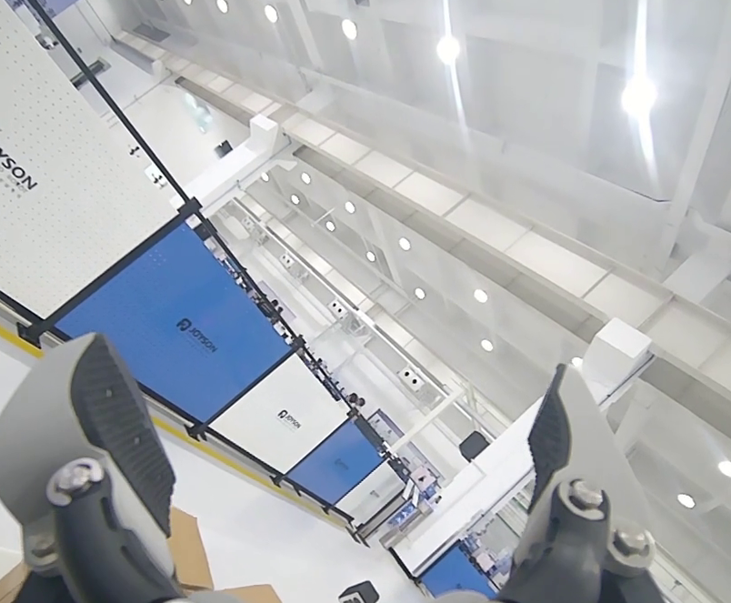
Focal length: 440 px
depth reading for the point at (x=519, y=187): 32 feet
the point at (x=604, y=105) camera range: 26 feet
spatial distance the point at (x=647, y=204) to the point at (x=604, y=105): 6 feet
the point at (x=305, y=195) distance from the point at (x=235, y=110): 12 feet
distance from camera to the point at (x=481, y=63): 30 feet
